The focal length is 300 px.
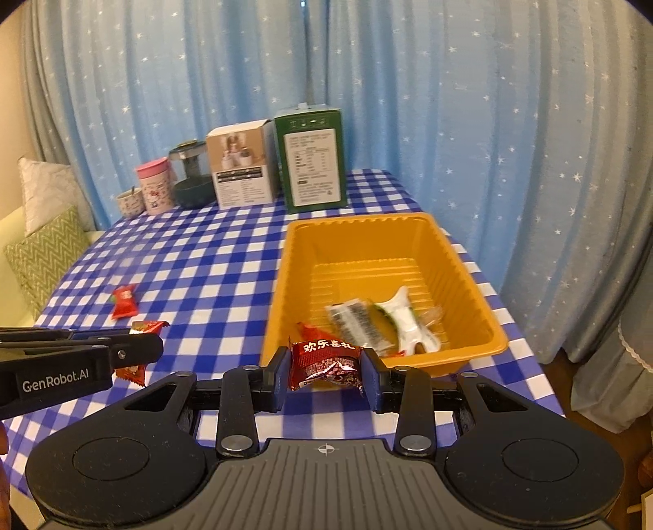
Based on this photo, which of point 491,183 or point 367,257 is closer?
point 367,257

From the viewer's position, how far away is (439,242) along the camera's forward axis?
1.217ft

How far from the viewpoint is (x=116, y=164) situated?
3.425 feet

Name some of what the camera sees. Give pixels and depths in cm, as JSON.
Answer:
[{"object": "orange tray", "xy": [367, 245], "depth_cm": 44.5}, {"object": "dark red snack packet", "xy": [327, 365], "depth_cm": 13.8}]

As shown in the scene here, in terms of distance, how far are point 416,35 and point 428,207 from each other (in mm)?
532

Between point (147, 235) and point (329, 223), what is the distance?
451 mm

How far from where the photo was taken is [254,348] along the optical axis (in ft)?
1.11

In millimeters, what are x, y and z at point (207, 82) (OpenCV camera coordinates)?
(-366, -623, 752)

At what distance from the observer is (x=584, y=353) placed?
95.4 centimetres

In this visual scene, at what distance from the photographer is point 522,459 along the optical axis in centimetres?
4.5

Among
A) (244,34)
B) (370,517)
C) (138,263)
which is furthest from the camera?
(244,34)

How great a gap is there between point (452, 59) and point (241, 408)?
89.5 cm

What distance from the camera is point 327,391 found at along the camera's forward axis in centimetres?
28.4

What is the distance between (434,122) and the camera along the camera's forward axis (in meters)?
0.74

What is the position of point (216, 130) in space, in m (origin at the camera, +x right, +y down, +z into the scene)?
(-0.251, -0.349, 0.610)

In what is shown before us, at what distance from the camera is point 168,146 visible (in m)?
0.93

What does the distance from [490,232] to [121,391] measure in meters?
1.06

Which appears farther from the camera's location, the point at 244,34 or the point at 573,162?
the point at 244,34
